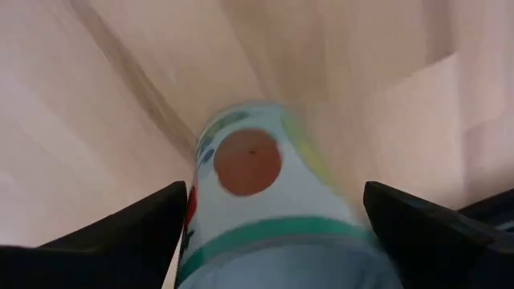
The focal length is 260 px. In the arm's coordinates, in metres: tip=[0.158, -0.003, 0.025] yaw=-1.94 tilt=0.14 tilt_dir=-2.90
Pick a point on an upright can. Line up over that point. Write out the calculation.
Upright can: pixel (265, 200)
Where the gripper would land: (268, 144)
Error right in the picture ~ -0.010 m
Error up in the picture ~ 0.017 m (measured parallel to the ground, though from here the point appears below the landing spot)
Picture right, in the arm's axes = (cos(yaw), sin(yaw)) = (cos(-1.94), sin(-1.94)) = (-0.361, -0.933)
Picture up, in the arm's axes = (-sin(yaw), cos(yaw)) = (0.933, -0.361)
Move = error right * picture right + error up * picture up = -0.010 * (-0.361, -0.933) + 0.017 * (0.933, -0.361) = (0.019, 0.003) m
New position = tip + move = (0.158, -0.003) + (0.019, 0.003) = (0.177, 0.000) m
Distance to move = sqrt(0.019**2 + 0.003**2) = 0.019 m
Lined up to begin with (within 0.02 m)? 0.019 < 0.02, so yes
